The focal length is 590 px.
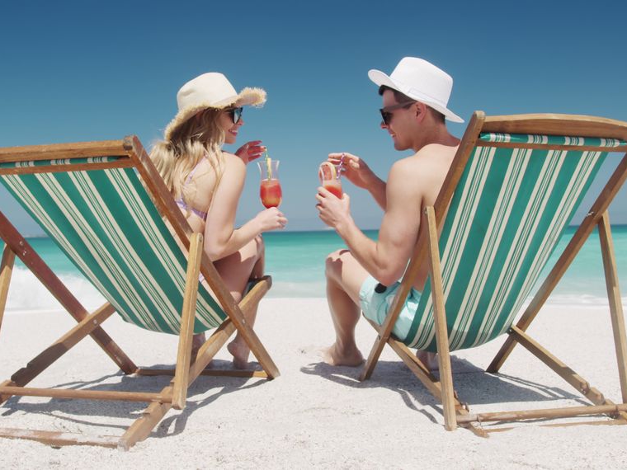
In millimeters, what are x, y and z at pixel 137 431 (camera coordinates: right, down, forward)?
(-604, 675, 2009)

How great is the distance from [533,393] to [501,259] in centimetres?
94

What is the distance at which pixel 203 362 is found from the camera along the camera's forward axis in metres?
2.52

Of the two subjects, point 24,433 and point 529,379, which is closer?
point 24,433

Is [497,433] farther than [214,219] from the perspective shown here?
No

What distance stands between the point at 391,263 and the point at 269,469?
973 mm

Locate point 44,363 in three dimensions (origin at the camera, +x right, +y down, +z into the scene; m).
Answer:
(-1.22, 0.58, 2.63)

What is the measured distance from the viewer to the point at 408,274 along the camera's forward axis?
2411mm

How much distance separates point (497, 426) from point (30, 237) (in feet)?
137

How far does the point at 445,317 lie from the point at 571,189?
0.69 m

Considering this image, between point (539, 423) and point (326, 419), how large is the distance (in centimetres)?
83

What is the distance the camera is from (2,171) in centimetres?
209

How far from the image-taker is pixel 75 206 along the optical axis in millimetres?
2223

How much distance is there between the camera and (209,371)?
3.21 m

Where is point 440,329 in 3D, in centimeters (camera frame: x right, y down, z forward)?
(47, 36, 226)

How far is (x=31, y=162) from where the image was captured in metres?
2.03

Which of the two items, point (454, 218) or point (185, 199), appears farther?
point (185, 199)

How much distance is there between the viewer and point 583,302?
7.19 metres

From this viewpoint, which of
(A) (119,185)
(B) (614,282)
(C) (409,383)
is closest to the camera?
(A) (119,185)

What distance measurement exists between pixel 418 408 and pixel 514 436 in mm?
506

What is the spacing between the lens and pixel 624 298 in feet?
26.5

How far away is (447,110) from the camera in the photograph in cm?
264

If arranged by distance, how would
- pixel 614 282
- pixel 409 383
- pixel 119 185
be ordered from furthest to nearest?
1. pixel 409 383
2. pixel 614 282
3. pixel 119 185
